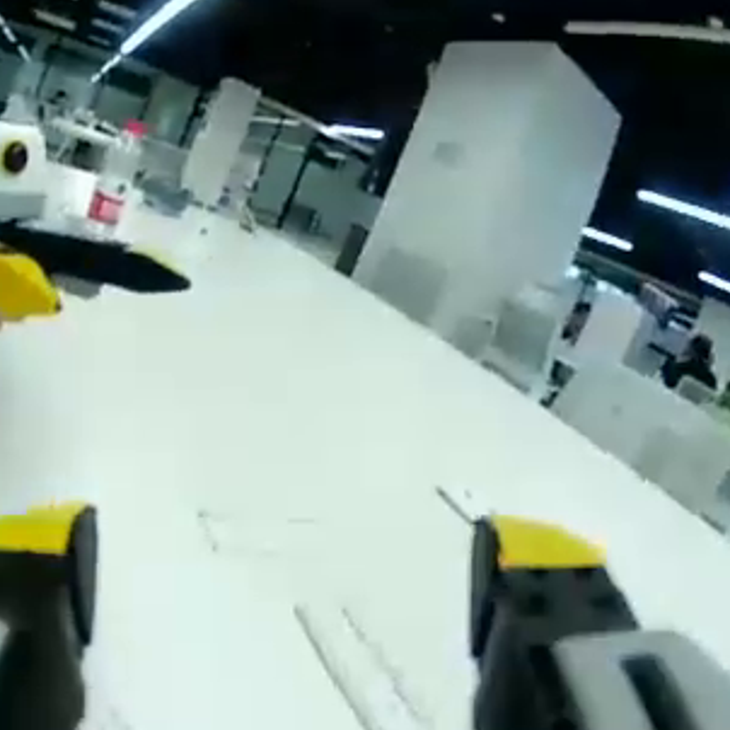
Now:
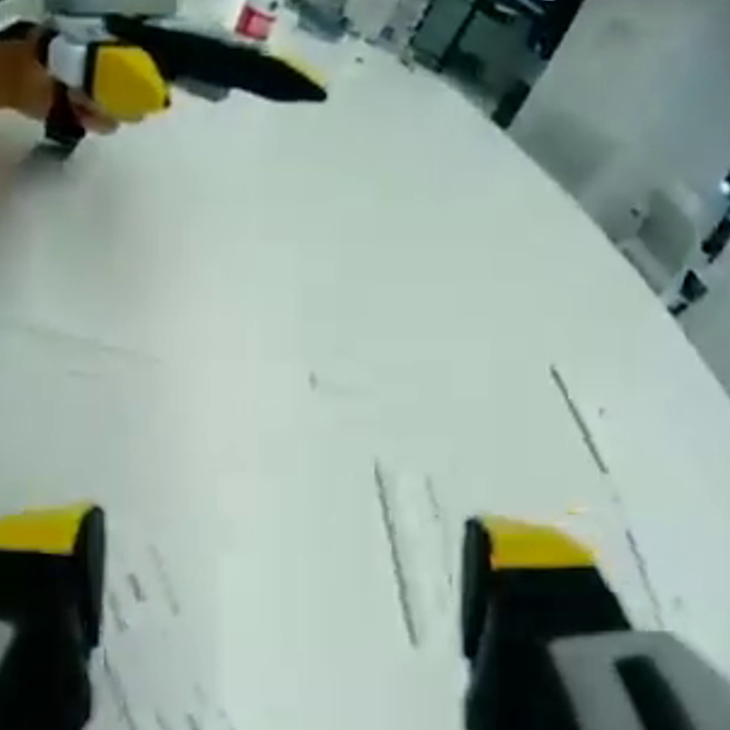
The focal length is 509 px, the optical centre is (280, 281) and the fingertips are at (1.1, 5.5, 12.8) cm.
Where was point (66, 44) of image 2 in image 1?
out of view
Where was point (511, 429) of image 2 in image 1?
[411, 549]
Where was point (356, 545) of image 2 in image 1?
[296, 679]
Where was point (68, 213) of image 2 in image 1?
out of view
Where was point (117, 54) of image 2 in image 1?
[5, 261]
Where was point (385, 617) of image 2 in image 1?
out of view
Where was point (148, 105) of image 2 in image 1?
[38, 310]
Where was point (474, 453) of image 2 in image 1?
[382, 575]
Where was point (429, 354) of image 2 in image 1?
[319, 501]
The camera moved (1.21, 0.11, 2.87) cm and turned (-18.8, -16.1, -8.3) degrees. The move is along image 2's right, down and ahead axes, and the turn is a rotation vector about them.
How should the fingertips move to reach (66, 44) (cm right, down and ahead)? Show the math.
In image 1: out of view, so can't triangulate
Depth ≈ 22.8 cm
Right of the camera ≈ -11.2 cm
Down from the camera ≈ -12.4 cm
From the fingertips = (right, down, depth) - fingertips = (-11.2, -12.4, 22.8) - (1.1, 5.5, 12.8) = (-12.3, -17.9, 10.0) cm
Between the fingers? no
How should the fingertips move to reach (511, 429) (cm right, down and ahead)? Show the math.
In image 1: (411, 549)
Lens distortion: too large to triangulate
Depth ≈ 33.0 cm
Right of the camera ≈ 16.6 cm
Down from the camera ≈ 10.7 cm
From the fingertips = (right, down, depth) - fingertips = (16.6, 10.7, 33.0) - (1.1, 5.5, 12.8) = (15.5, 5.2, 20.2) cm
Between the fingers? no
